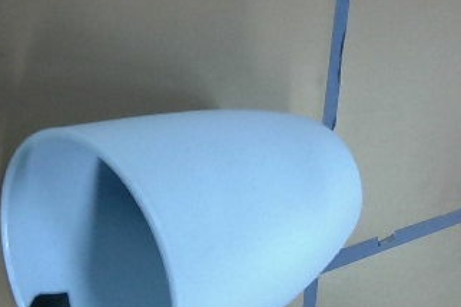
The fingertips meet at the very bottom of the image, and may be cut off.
how much do we translate the arm in the plane normal to the approach direction to target the cup @ x=199, y=246
I need it in centimeters. Digits only. Count left and up as positive.
=> (+1.8, +1.1)
Determine the axial distance between the fingertips and the cup @ x=199, y=246. I need it in centimeters. Digits only.
=> 0.8
